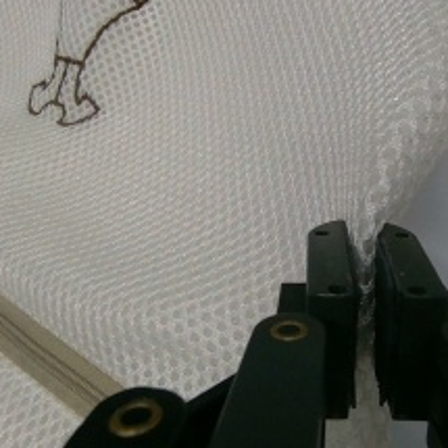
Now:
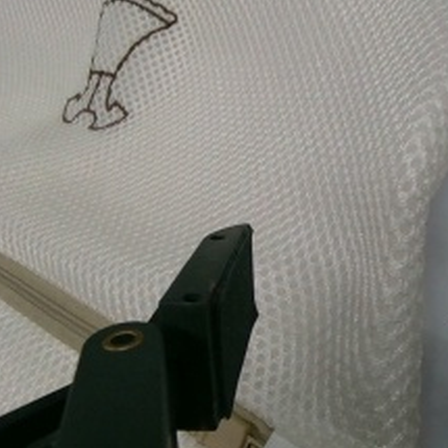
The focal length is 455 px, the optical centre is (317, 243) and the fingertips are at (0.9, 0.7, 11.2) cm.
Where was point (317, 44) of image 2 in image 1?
[299, 36]
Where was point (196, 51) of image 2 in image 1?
[171, 36]
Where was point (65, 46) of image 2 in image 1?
[26, 24]
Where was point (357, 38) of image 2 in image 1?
[342, 34]
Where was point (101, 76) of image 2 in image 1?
[67, 63]
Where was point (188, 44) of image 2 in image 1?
[162, 28]
